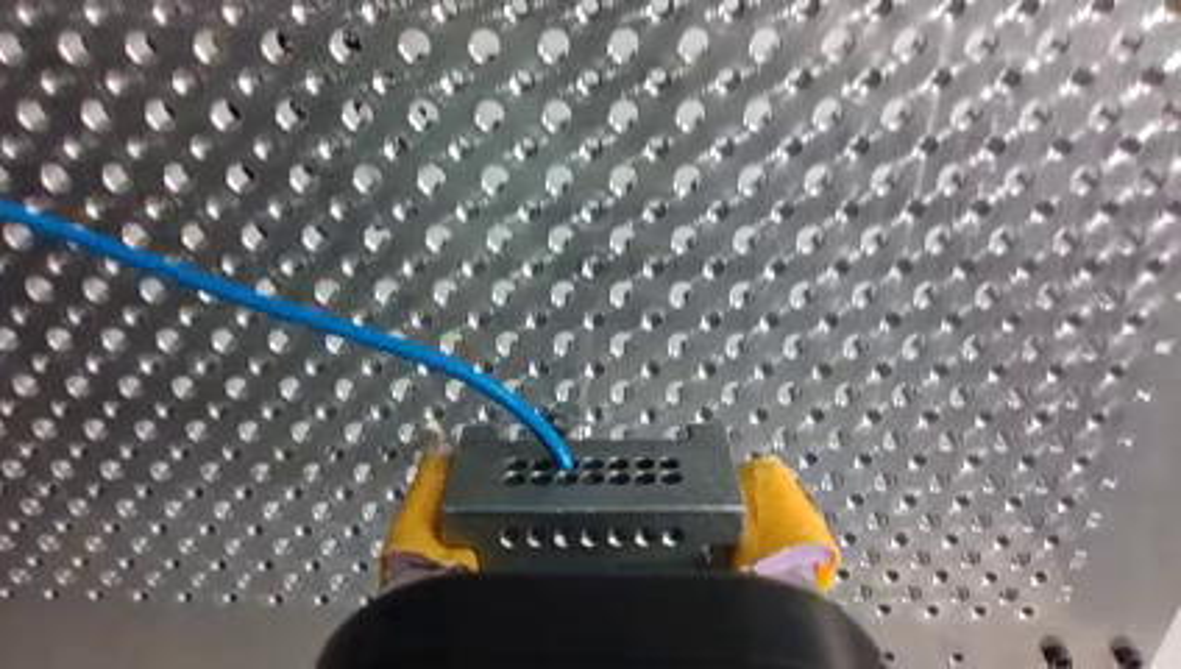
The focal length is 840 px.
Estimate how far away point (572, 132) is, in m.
0.255
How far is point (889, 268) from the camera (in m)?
0.275
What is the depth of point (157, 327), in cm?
29.6
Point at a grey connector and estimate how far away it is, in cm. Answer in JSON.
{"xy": [591, 503], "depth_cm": 11.5}
